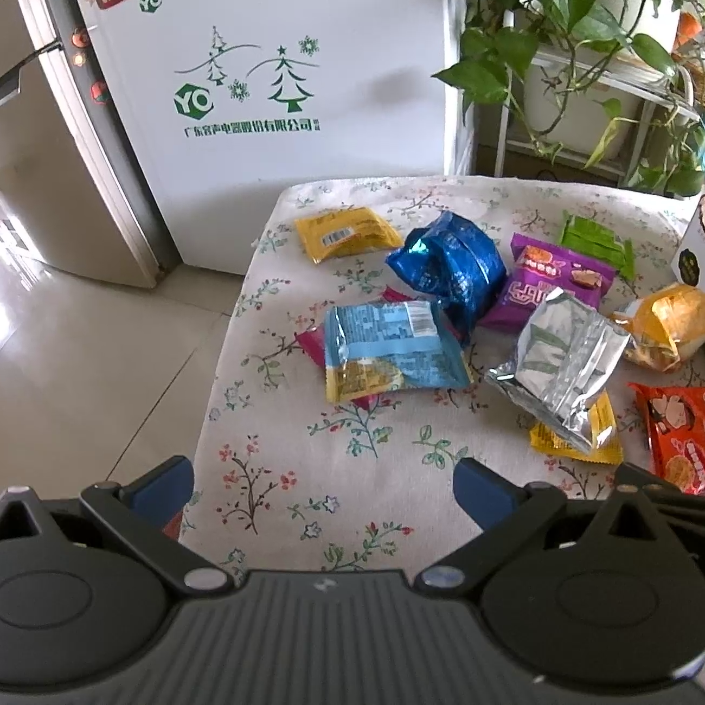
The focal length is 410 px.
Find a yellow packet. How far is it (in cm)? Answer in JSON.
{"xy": [339, 234], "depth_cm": 33.5}
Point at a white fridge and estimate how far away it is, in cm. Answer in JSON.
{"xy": [240, 101], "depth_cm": 42.6}
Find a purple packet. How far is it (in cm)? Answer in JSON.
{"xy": [544, 265], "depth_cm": 26.1}
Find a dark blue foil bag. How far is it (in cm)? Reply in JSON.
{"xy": [451, 260], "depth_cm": 24.4}
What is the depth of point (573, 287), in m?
0.242
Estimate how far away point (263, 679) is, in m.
0.037
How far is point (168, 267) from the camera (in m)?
0.803
